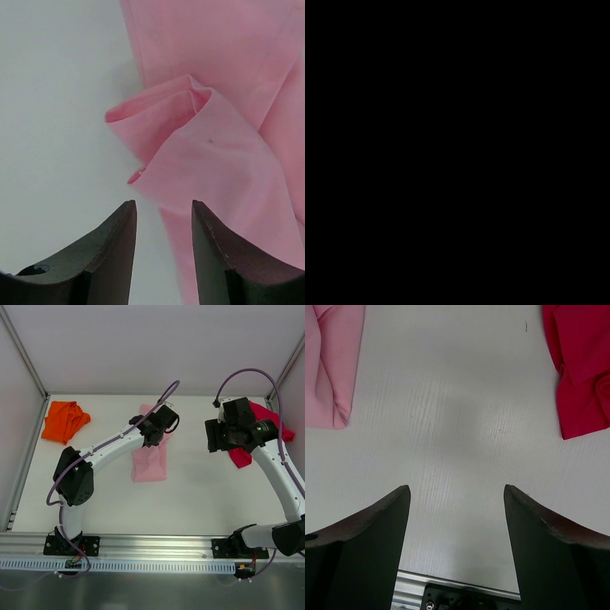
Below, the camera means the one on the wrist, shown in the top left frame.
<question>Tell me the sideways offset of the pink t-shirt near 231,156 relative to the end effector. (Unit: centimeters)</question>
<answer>5.0 right</answer>
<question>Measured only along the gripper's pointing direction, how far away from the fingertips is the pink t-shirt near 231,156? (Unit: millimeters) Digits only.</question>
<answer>80</answer>
